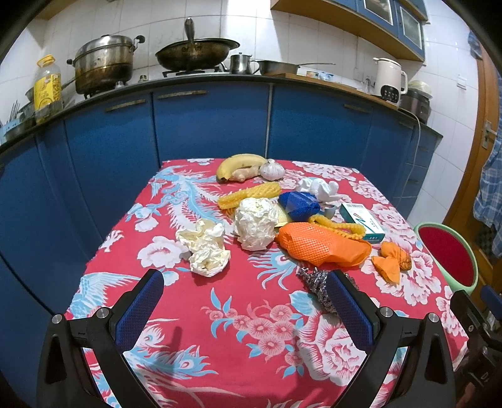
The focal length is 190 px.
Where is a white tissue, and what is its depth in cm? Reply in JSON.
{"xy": [257, 216], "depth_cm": 22.1}
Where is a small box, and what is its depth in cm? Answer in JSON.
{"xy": [353, 213], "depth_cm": 29.6}
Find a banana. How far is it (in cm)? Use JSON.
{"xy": [236, 162], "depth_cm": 42.9}
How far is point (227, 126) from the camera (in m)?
0.58
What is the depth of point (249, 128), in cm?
60.0
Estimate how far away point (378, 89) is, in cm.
69.6
